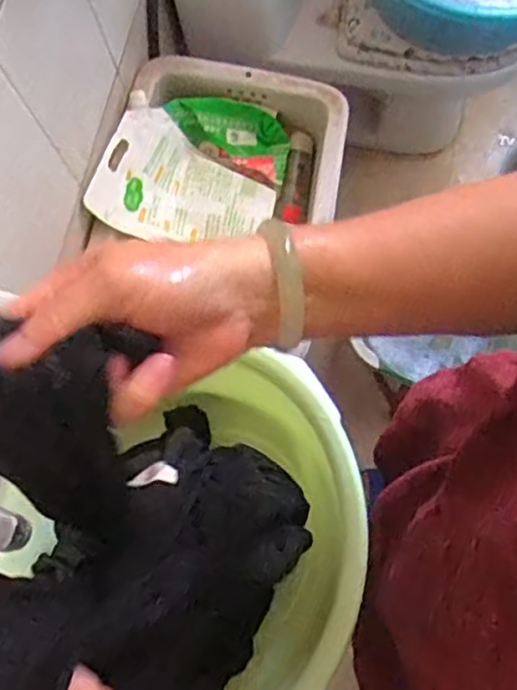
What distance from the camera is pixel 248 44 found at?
1139 mm

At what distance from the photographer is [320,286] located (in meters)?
0.32

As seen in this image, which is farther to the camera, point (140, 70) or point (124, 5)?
point (140, 70)

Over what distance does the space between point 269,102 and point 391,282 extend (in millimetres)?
838

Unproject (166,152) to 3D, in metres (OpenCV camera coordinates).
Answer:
(-0.147, -0.307, 1.055)

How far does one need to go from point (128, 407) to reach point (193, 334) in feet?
0.14

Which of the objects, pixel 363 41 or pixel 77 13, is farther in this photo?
pixel 363 41

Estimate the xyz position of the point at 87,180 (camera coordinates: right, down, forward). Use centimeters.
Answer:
(-24.0, -23.4, 94.7)

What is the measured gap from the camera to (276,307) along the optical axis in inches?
12.18

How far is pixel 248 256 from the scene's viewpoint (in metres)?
0.31

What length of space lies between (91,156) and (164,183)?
0.13 meters

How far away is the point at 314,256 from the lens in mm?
316

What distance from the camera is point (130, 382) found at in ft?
0.91

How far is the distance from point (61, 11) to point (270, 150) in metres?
0.42

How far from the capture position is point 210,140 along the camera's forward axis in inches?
43.79

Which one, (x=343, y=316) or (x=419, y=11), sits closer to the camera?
(x=343, y=316)

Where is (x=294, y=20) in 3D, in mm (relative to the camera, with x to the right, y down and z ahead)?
(62, -566, 1117)

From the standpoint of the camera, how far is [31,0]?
703 mm

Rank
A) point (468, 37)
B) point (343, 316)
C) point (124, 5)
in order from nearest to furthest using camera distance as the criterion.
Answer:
point (343, 316) < point (124, 5) < point (468, 37)

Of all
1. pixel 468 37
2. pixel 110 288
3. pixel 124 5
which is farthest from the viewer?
pixel 468 37

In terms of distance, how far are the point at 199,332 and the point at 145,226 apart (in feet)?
2.48

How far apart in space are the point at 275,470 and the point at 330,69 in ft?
2.95

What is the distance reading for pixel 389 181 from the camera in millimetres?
1547
